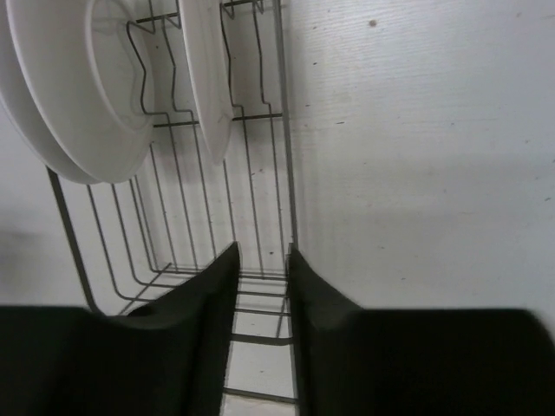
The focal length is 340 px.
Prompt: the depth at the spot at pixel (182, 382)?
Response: 6.2 centimetres

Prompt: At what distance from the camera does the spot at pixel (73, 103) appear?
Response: 23.6 centimetres

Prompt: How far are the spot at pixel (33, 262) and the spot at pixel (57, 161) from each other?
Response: 41.0 centimetres

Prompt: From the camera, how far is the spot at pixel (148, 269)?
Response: 49.6 centimetres

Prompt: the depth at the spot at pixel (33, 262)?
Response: 56.2 centimetres

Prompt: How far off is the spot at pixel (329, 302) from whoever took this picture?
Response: 8.4 centimetres

